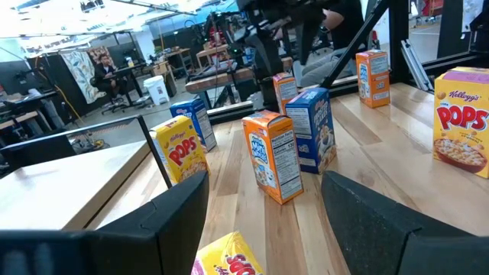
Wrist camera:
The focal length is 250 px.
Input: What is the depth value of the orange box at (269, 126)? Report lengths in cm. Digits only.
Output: 31.5
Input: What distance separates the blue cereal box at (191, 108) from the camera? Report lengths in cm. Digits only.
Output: 55.4
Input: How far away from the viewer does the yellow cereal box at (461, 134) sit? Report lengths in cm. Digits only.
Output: 31.4
